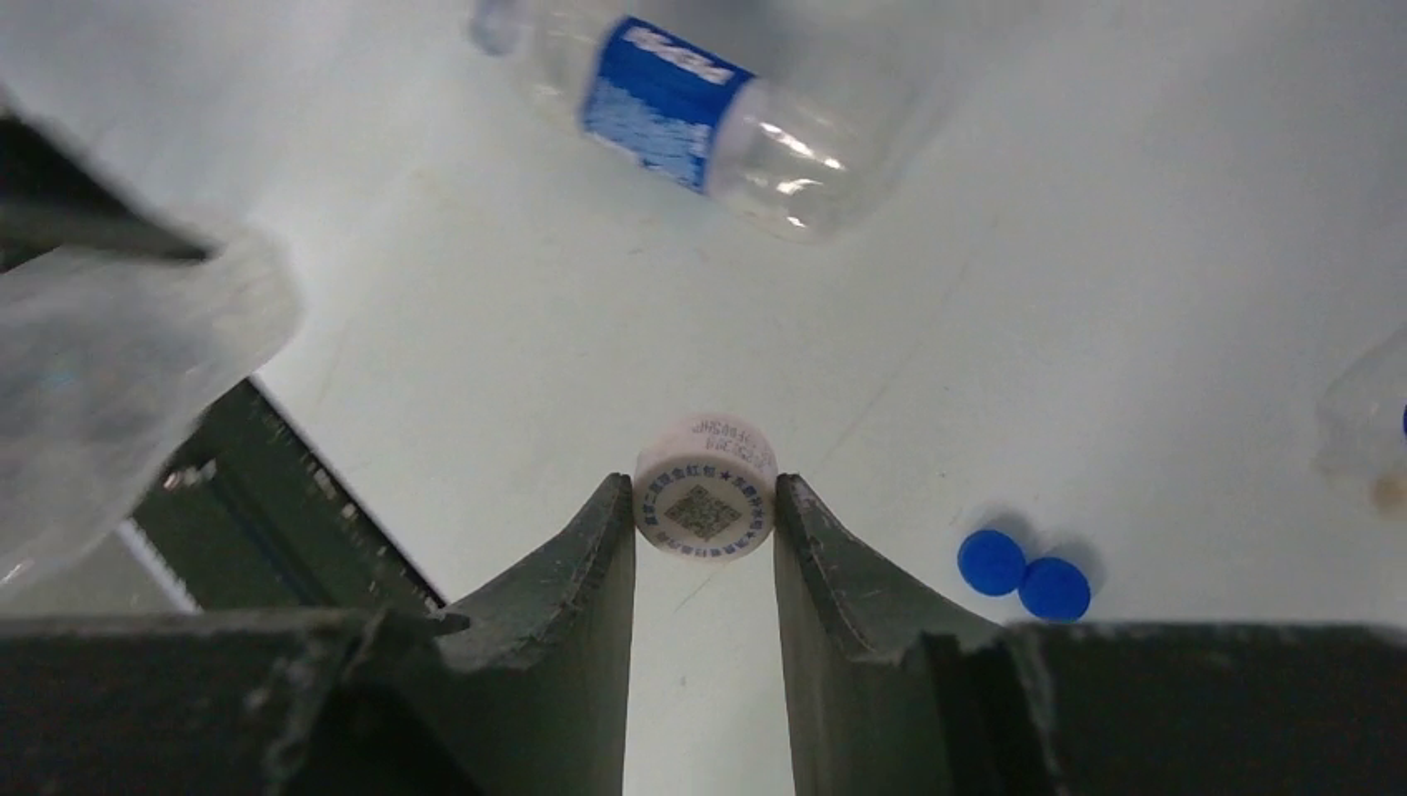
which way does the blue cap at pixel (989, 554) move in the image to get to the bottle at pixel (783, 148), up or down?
up
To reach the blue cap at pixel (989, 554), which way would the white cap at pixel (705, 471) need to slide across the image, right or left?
right
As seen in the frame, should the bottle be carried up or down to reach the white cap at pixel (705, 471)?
down
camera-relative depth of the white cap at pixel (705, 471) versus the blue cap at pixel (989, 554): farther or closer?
closer
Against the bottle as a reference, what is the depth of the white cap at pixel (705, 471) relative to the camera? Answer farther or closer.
closer
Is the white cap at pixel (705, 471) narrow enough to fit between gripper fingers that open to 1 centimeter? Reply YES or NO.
NO
